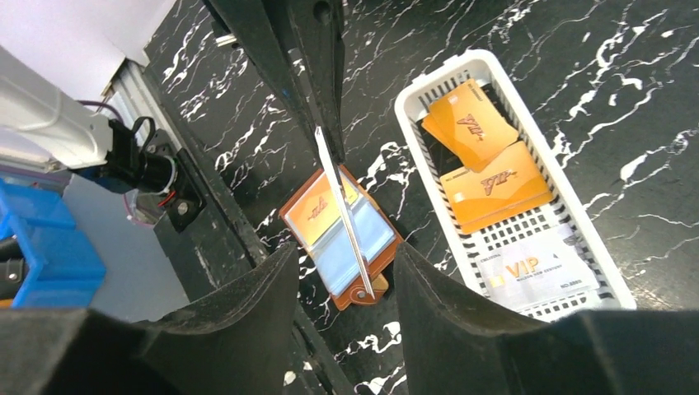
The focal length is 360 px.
Q: In comparison with the brown card holder @ (355,296), is the whitish VIP card positioned left or right in the photo?
A: right
Q: Would the gripper fingertips undershoot the whitish VIP card given a forward move of 0.1 m? (yes/no)
A: no
